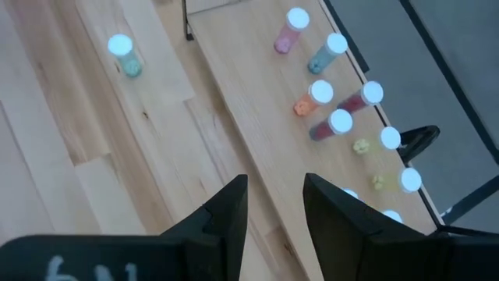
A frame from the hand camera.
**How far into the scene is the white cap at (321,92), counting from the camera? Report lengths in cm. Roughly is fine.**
28 centimeters.

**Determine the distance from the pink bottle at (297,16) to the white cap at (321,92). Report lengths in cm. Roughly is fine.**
9 centimeters.

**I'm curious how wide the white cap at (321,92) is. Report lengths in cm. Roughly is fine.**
3 centimeters.

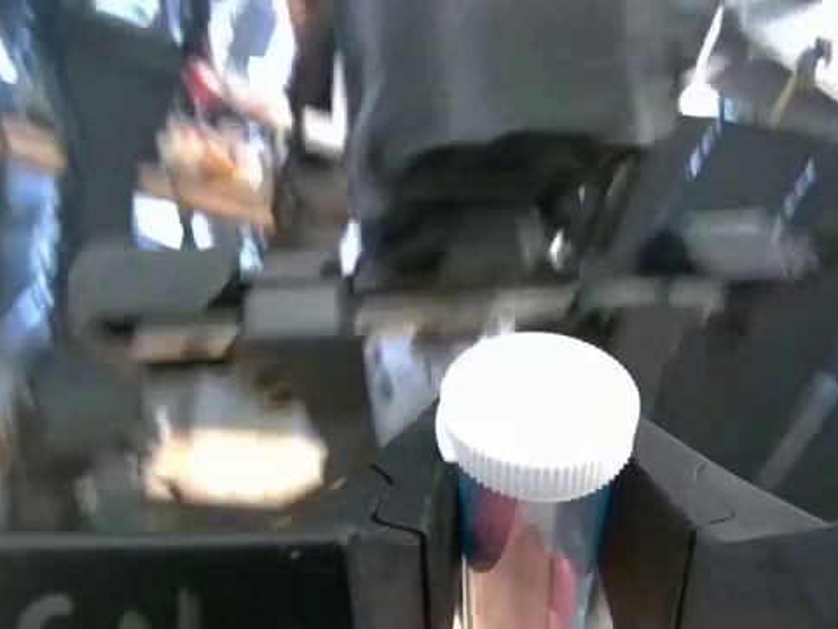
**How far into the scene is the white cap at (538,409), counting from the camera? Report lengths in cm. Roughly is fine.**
7 centimeters.

